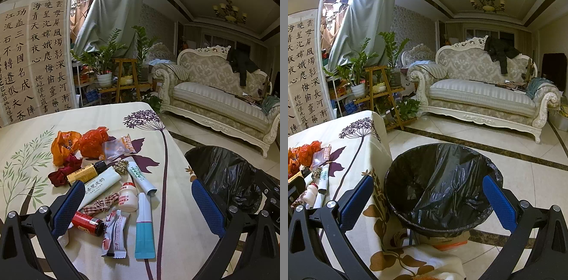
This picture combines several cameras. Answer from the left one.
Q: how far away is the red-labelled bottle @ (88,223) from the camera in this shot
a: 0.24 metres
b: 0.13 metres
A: b: 0.13 metres
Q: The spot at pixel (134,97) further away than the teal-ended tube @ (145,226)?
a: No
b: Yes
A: b: Yes
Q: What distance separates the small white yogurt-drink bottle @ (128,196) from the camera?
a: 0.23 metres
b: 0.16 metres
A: b: 0.16 metres
